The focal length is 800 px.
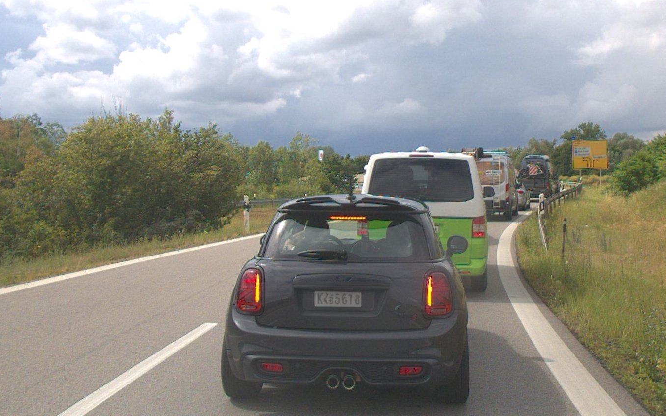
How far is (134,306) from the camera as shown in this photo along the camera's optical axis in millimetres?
10077

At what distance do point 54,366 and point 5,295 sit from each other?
4803 millimetres

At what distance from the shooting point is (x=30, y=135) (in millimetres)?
67551

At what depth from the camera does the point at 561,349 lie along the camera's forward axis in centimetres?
740

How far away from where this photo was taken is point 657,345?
654cm

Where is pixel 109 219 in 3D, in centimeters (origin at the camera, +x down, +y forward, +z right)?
(39, 2991, -824)

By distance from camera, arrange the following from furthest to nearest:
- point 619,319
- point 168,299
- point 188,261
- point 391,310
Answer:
point 188,261
point 168,299
point 619,319
point 391,310

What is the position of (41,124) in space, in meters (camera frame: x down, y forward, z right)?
(-7.73, 78.68, -28.22)

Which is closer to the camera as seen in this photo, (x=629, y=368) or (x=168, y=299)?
(x=629, y=368)

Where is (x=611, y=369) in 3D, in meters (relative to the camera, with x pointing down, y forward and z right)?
(1.31, 6.65, 2.35)

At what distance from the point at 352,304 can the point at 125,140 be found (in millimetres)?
24351

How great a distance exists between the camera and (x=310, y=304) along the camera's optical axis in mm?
5285

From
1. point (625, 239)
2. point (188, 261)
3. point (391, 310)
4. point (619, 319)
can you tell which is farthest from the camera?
point (625, 239)

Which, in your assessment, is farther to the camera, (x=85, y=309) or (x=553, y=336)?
(x=85, y=309)

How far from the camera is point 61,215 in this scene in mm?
25387

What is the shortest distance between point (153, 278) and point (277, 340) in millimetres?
8347

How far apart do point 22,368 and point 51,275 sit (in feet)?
22.2

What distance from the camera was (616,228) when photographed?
72.3ft

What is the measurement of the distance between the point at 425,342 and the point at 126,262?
37.0 feet

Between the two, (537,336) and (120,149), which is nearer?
(537,336)

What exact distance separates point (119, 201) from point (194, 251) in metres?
11.6

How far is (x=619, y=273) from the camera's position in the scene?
12.9m

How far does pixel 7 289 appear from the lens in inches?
458
